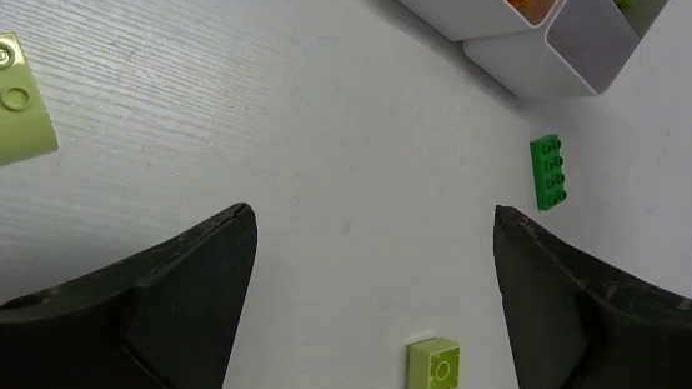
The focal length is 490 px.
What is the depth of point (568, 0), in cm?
34.2
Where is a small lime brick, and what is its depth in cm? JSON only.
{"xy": [434, 359], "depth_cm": 33.2}
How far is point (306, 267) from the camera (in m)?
0.290
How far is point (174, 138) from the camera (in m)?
0.239
